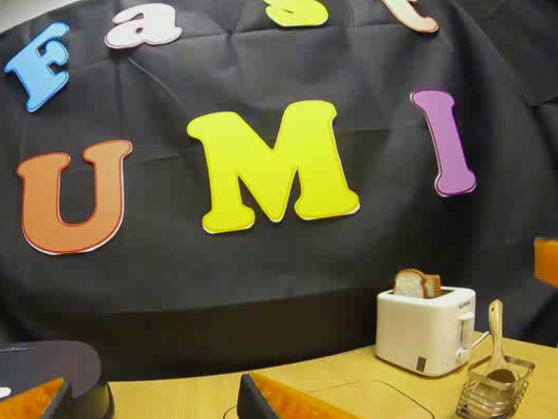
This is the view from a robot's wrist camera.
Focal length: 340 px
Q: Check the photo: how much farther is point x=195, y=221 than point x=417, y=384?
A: 20.7 centimetres
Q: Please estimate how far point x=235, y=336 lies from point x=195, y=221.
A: 28.8 centimetres
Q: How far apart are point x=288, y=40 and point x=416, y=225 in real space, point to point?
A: 57.6 centimetres
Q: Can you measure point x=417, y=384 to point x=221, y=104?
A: 73.9 centimetres
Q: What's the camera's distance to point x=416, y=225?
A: 69.5 centimetres
